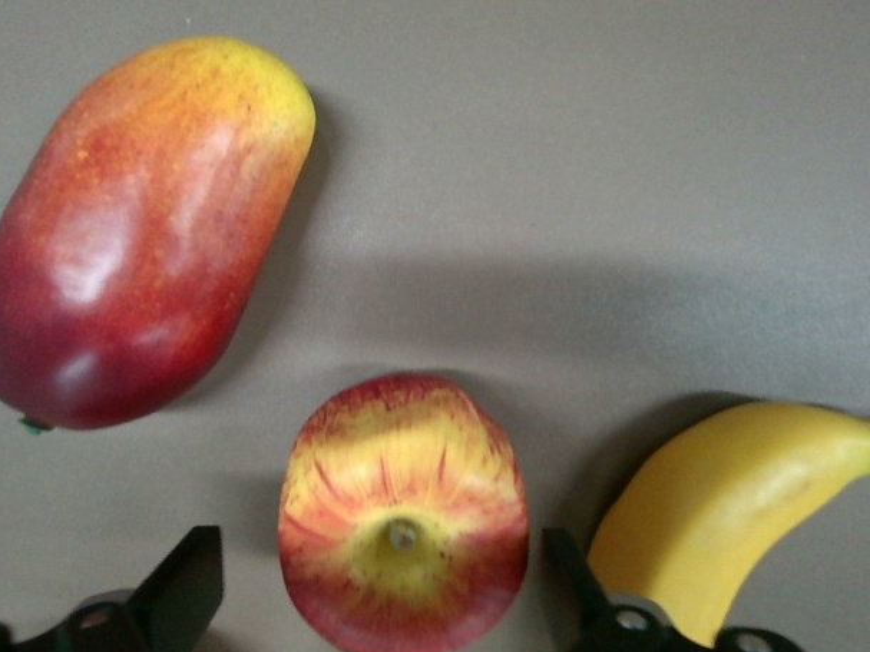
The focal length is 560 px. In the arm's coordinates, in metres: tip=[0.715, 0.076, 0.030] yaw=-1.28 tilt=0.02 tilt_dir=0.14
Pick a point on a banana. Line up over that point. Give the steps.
Banana: pixel (727, 509)
Spot straight below the gripper: (381, 560)
Offset right in the image ≈ 0.100 m
Offset up in the image ≈ 0.015 m
Image right, in the arm's axes = (cos(yaw), sin(yaw)) = (cos(-1.28), sin(-1.28)) = (0.287, -0.958)
Image up, in the arm's axes = (-sin(yaw), cos(yaw)) = (0.958, 0.287)
Move = offset right * image right + offset up * image up = 0.100 * (0.287, -0.958) + 0.015 * (0.958, 0.287) = (0.043, -0.091) m
Target = tip + move = (0.715, 0.076) + (0.043, -0.091) = (0.758, -0.015) m
Length of the move = sqrt(0.043^2 + (-0.091)^2) = 0.101 m
Lined up before moving (within 0.02 m)? 0.101 >= 0.02, so no
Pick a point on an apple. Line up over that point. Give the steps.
Apple: pixel (402, 536)
Spot straight below the gripper: (381, 560)
Offset right in the image ≈ 0.008 m
Offset up in the image ≈ 0.019 m
Image right, in the arm's axes = (cos(yaw), sin(yaw)) = (cos(-1.28), sin(-1.28)) = (0.287, -0.958)
Image up, in the arm's axes = (-sin(yaw), cos(yaw)) = (0.958, 0.287)
Move = offset right * image right + offset up * image up = 0.008 * (0.287, -0.958) + 0.019 * (0.958, 0.287) = (0.020, -0.002) m
Target = tip + move = (0.715, 0.076) + (0.020, -0.002) = (0.735, 0.074) m
Length of the move = sqrt(0.020^2 + (-0.002)^2) = 0.02010 m
Lined up before moving (within 0.02 m)? 0.02010 >= 0.02, so no
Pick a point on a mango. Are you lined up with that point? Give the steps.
Mango: pixel (134, 229)
Spot straight below the gripper: (381, 560)
Offset right in the image ≈ -0.055 m
Offset up in the image ≈ 0.094 m
Image right, in the arm's axes = (cos(yaw), sin(yaw)) = (cos(-1.28), sin(-1.28)) = (0.287, -0.958)
Image up, in the arm's axes = (-sin(yaw), cos(yaw)) = (0.958, 0.287)
Move = offset right * image right + offset up * image up = -0.055 * (0.287, -0.958) + 0.094 * (0.958, 0.287) = (0.074, 0.080) m
Target = tip + move = (0.715, 0.076) + (0.074, 0.080) = (0.789, 0.156) m
Length of the move = sqrt(0.074^2 + 0.080^2) = 0.109 m
Lined up (within 0.02 m)? 0.109 >= 0.02, so no
